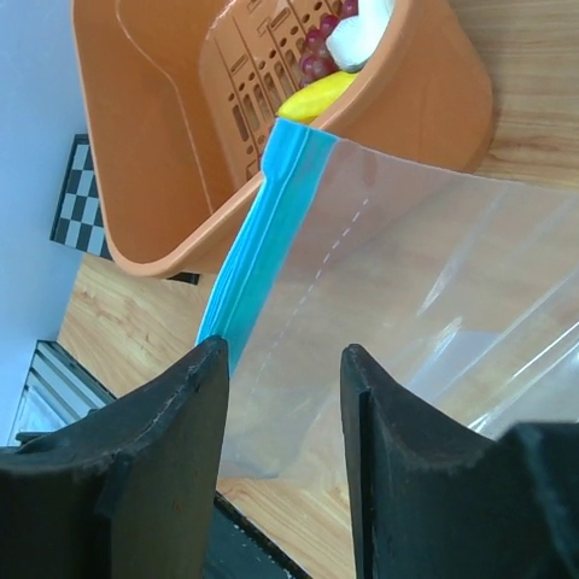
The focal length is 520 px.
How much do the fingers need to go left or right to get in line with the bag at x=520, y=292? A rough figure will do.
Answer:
0.14 m right.
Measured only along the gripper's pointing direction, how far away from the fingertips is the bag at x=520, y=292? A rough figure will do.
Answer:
0.12 m.
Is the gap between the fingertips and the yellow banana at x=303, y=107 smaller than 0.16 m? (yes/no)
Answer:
No.
